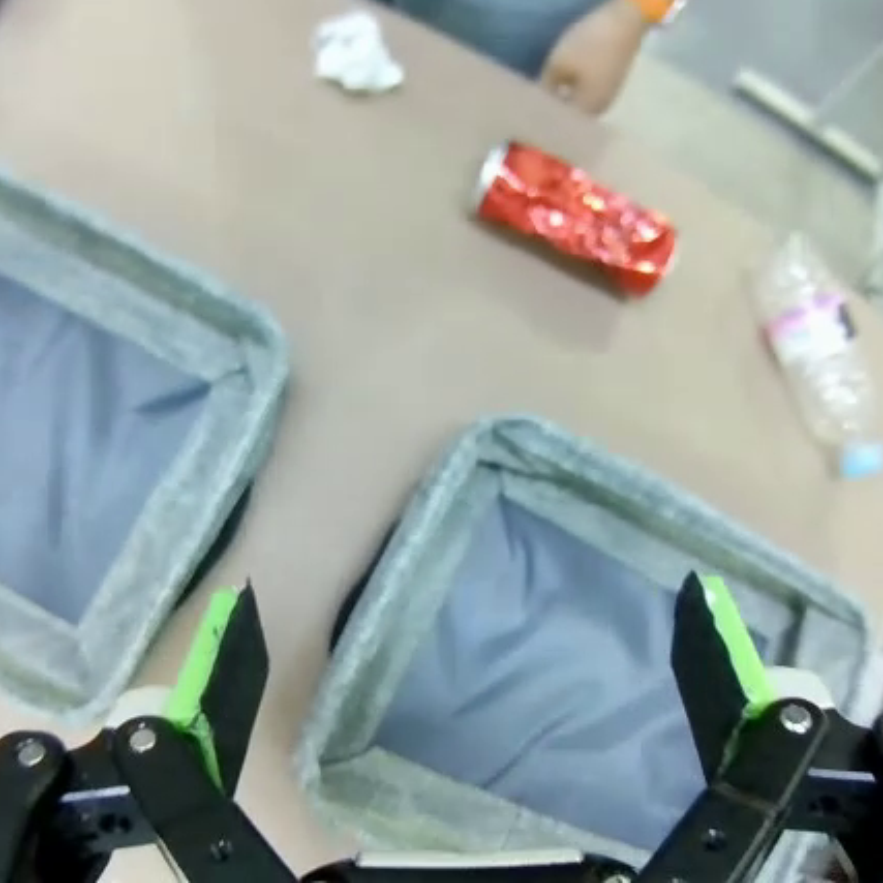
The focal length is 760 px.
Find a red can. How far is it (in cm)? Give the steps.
Location: (530, 191)
Edges: (482, 169), (670, 264)
Size in pixels = sqrt((670 - 482)**2 + (264 - 169)**2) = 211 px
Real size ~ 12.8 cm
Distance = focal length * real size / size in pixels = 760 * 12.8 / 211 = 46.1 cm
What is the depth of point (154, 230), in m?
0.434
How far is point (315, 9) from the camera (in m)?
0.493
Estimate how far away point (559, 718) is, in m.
0.399
